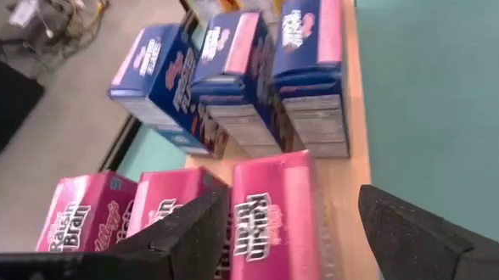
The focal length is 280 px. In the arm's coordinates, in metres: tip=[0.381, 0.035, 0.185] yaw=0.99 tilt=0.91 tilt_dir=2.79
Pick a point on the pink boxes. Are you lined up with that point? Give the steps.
Pink boxes: at (271, 222)
Going straight down, the gripper lands at: (303, 210)
Gap right in the picture: about -0.014 m
Gap up in the picture: about -0.004 m
Picture right, in the arm's axes = (cos(yaw), sin(yaw)) = (cos(0.99), sin(0.99)) = (0.549, 0.836)
Picture up, in the arm's axes = (-sin(yaw), cos(yaw)) = (-0.836, 0.549)
Move = gap right * picture right + gap up * picture up = -0.014 * (0.549, 0.836) + (-0.004) * (-0.836, 0.549) = (-0.004, -0.014) m
Target = tip + move = (0.381, 0.035) + (-0.004, -0.014) = (0.377, 0.021) m
Length of the move = sqrt((-0.004)^2 + (-0.014)^2) = 0.015 m
Lined up (within 0.02 m)? 0.015 < 0.02, so yes
